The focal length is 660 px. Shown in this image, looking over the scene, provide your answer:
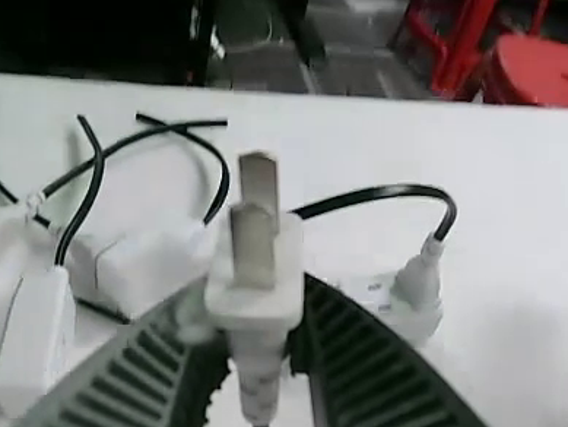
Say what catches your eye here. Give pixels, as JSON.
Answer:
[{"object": "white plastic two-prong plug", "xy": [254, 275]}]

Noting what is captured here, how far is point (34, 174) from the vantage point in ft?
1.049

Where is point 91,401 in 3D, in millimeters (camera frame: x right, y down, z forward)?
(-27, 26, 94)

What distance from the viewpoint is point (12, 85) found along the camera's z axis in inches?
13.91

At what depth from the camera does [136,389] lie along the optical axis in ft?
0.318

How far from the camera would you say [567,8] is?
1.839 meters

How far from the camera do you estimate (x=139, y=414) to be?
3.69 inches

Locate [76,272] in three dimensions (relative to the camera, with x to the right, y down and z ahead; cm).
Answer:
(-9.0, 2.5, 28.8)

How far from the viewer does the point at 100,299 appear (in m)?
0.280

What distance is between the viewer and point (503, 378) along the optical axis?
0.327m

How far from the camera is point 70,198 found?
12.45 inches
